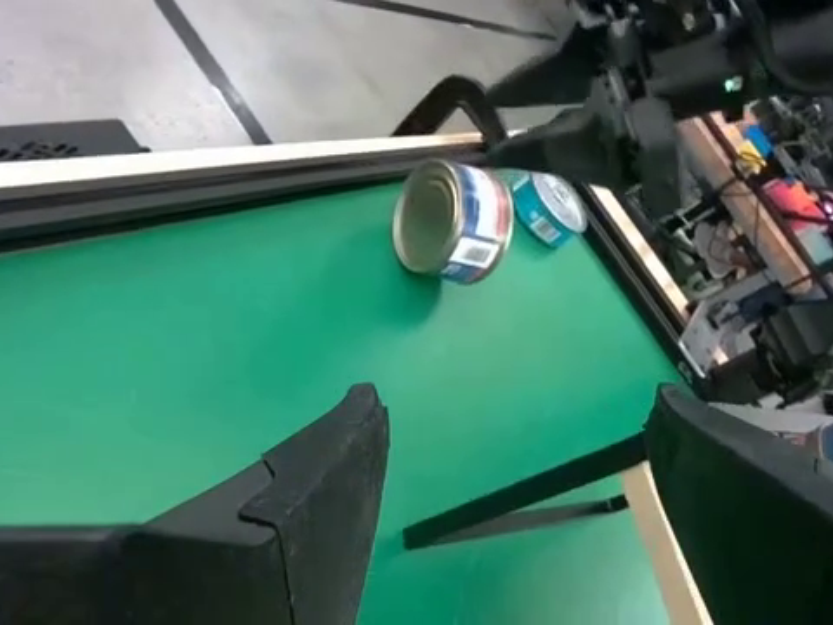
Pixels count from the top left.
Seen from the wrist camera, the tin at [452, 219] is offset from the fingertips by 1.9 cm to the left.
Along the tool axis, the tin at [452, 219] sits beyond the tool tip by 28.3 cm.
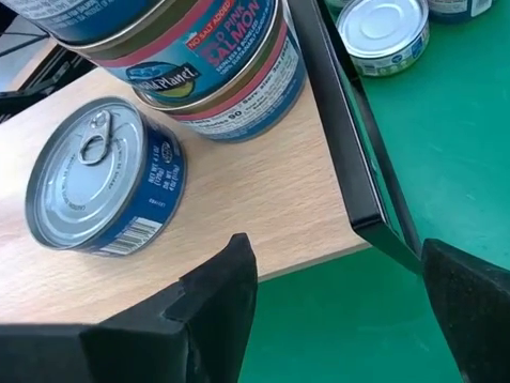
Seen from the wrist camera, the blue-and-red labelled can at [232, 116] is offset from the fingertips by 4.5 cm to the left.
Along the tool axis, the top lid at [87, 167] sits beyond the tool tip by 8.2 cm.
